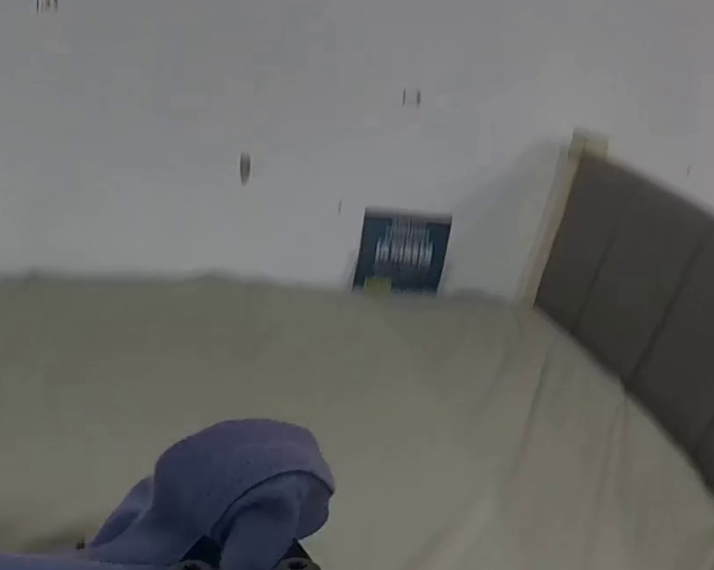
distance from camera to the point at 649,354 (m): 0.642
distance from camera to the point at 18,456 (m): 0.377
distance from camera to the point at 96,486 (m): 0.375
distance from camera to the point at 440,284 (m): 1.008
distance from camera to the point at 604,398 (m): 0.639
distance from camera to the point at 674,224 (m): 0.628
